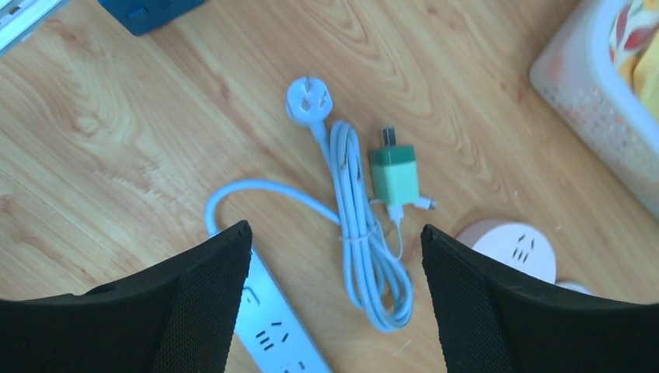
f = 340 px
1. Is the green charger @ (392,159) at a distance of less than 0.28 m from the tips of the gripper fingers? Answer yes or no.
yes
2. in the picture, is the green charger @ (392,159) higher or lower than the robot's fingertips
higher
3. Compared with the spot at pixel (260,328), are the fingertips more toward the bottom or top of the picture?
top
